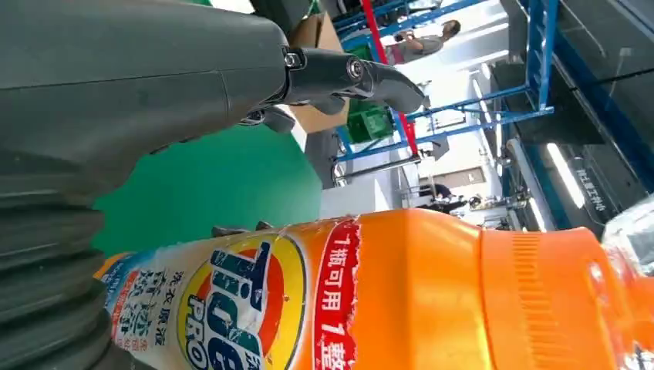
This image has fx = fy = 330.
### Not the pixel distance, the real one: how far is the surface at [203, 142] from the surface at [227, 223]?
12.7 cm

### If I'm looking through this camera, how far away is the surface at [203, 142]?
49.5 cm

### Given 30 cm, is the surface at [227, 223] nearer the camera than that? (yes/no)
No

